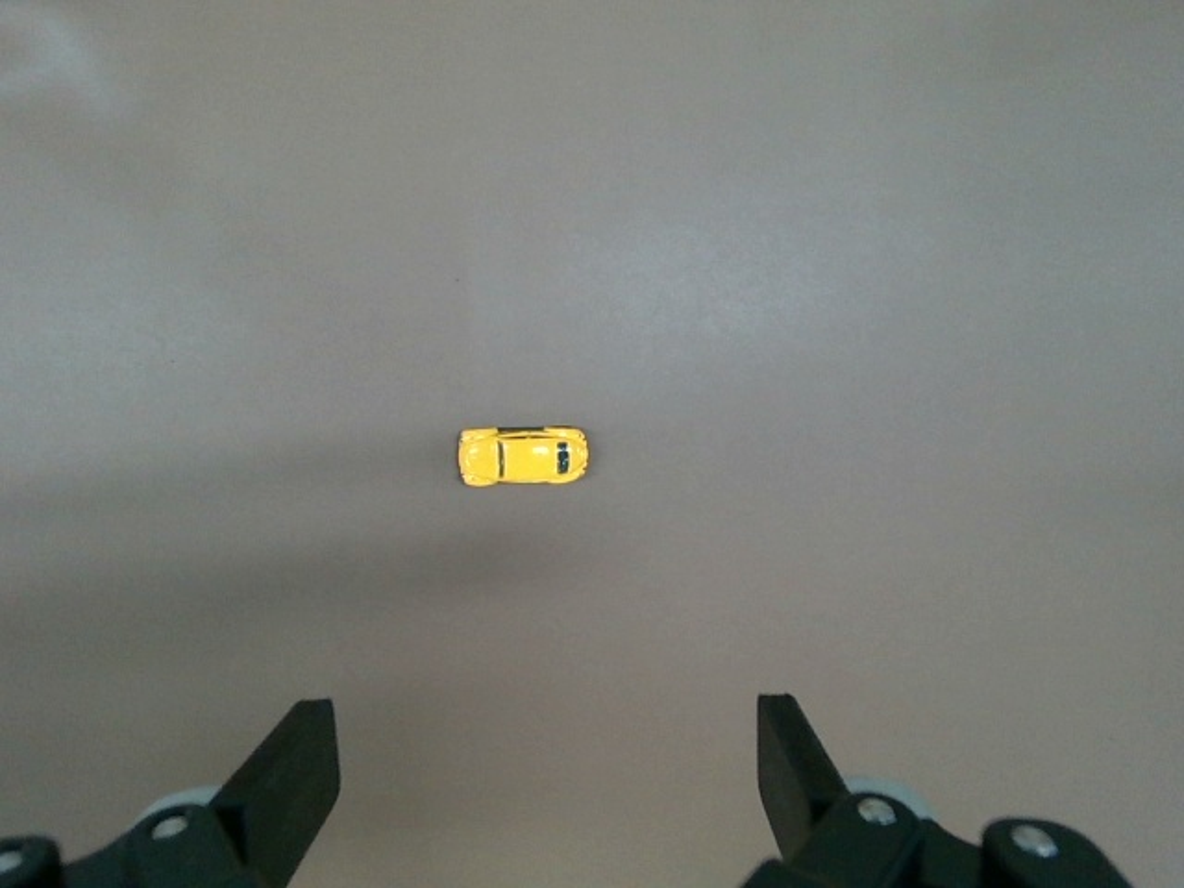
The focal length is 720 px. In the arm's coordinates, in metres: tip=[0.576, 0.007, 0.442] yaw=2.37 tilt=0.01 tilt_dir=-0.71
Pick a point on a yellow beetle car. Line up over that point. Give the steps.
Yellow beetle car: pixel (548, 454)
Spot straight below the gripper: (584, 461)
Error right in the picture ≈ -0.027 m
Error up in the picture ≈ 0.008 m
Picture right, in the arm's axes = (cos(yaw), sin(yaw)) = (cos(2.37), sin(2.37)) = (-0.717, 0.697)
Picture up, in the arm's axes = (-sin(yaw), cos(yaw)) = (-0.697, -0.717)
Move = error right × picture right + error up × picture up = -0.027 × (-0.717, 0.697) + 0.008 × (-0.697, -0.717) = (0.014, -0.025) m
New position = tip + move = (0.576, 0.007) + (0.014, -0.025) = (0.590, -0.018) m
Distance to move = √(0.014² + (-0.025)²) = 0.029 m
Already lined up (within 0.02 m)? 0.029 ≥ 0.02, so no
